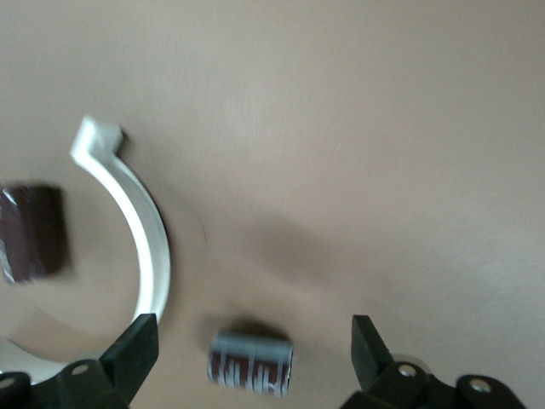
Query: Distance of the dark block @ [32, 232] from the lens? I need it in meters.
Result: 0.202 meters.
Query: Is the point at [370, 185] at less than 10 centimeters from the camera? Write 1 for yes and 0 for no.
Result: 0
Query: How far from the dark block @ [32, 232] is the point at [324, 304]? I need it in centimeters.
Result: 18.5 centimeters.
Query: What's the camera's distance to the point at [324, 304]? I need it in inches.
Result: 8.0 inches.
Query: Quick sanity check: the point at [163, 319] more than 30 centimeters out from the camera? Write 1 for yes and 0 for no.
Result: 0
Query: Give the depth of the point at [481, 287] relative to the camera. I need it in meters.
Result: 0.189 meters.
